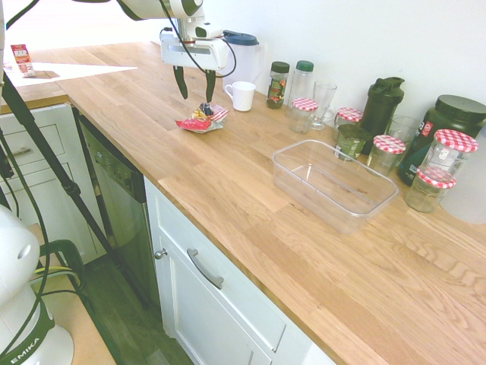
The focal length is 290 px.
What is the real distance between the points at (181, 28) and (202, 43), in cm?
6.2
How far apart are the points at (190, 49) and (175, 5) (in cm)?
16.0
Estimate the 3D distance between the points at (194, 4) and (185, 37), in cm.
11.3
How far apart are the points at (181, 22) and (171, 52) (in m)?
0.11
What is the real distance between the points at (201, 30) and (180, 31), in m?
0.06
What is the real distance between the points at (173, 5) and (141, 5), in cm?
7.2
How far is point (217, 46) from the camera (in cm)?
74.7
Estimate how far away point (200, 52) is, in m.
0.78
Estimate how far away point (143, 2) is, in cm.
63.4
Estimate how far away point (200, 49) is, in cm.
77.6
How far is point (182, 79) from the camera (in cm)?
86.3
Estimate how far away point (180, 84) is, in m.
0.87
